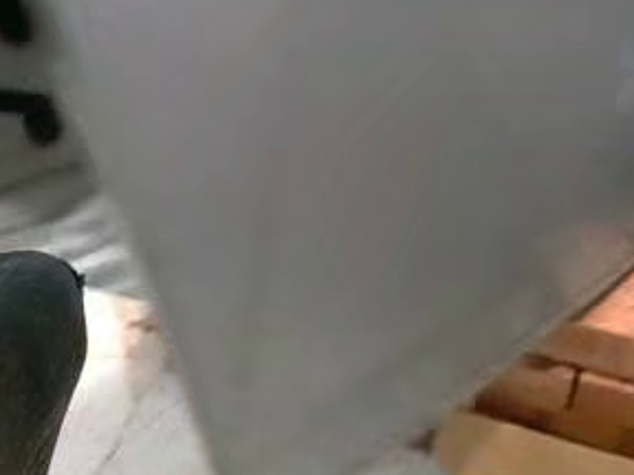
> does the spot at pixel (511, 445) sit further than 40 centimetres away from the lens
Yes
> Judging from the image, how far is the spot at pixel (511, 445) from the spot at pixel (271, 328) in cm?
Roughly 39 centimetres
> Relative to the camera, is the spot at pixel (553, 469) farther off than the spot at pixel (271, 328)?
Yes
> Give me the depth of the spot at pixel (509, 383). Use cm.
Roughly 83 centimetres
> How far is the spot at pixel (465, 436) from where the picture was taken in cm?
Roughly 83 centimetres
